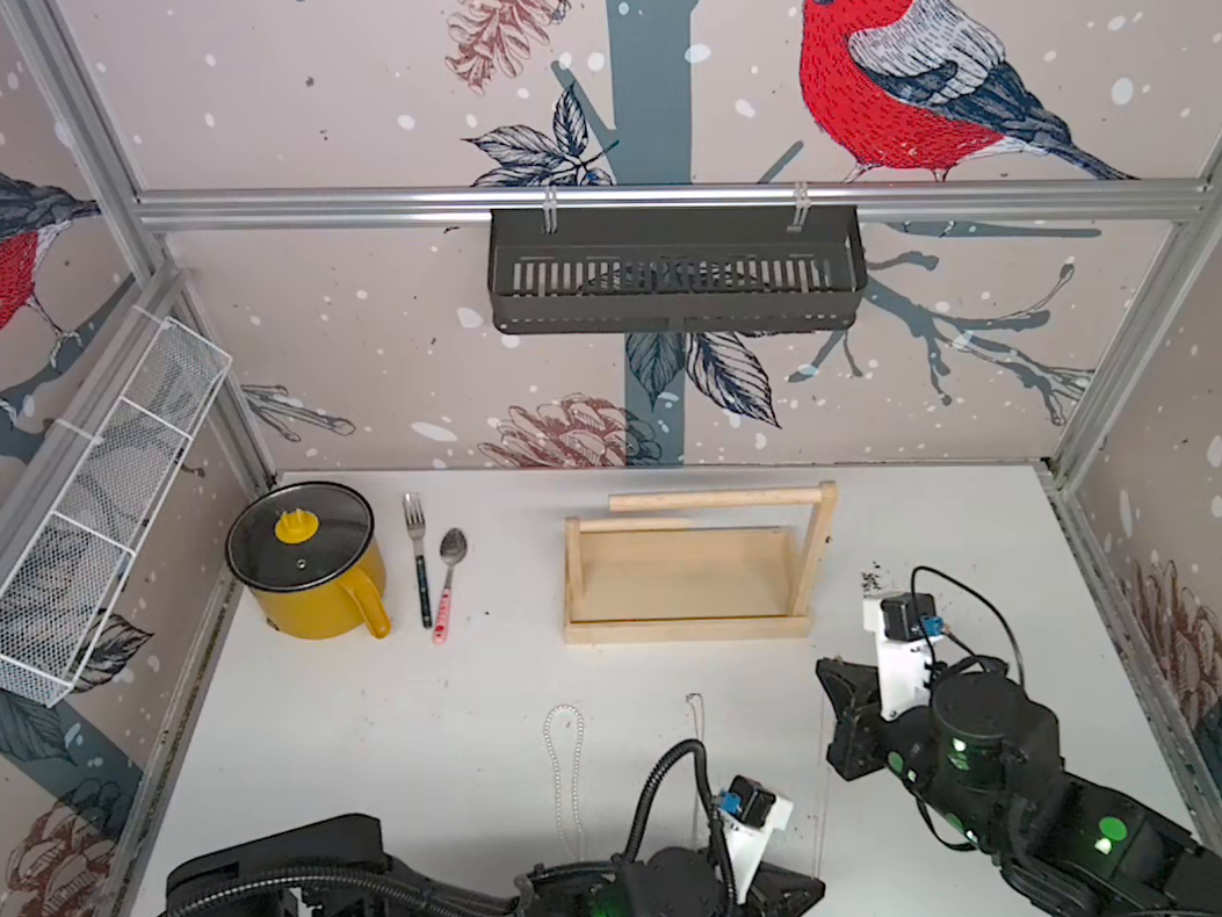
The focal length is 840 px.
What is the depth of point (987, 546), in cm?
114.2
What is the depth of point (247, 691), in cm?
101.2
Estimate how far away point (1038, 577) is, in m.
1.112
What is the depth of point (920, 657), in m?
0.612
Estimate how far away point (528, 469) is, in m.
1.267
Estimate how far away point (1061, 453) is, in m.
1.243
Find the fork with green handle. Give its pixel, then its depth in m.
(412, 504), 1.178 m
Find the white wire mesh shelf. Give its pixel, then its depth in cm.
(35, 642), 73.3 cm
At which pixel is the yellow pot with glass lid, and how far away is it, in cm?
(313, 558), 97.6 cm
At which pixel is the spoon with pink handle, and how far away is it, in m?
(454, 544), 1.130 m
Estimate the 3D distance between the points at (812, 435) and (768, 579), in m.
0.240
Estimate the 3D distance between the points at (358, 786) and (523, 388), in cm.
56.4
